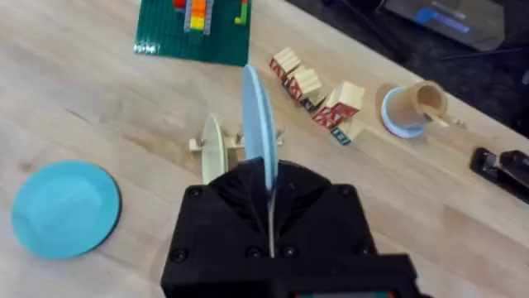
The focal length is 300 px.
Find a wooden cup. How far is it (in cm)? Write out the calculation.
Position in the image: (423, 96)
Endpoints: (408, 87), (424, 123)
Size in the image = √((424 - 408)² + (123 - 87)²) = 39 px
Actual size ≈ 5.5 cm
Distance from the camera = focal length · actual size / size in the image = 300 · 5.5 / 39 = 42.3 cm
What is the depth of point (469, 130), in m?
0.504
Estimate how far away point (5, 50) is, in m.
0.392
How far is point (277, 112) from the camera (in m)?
0.445
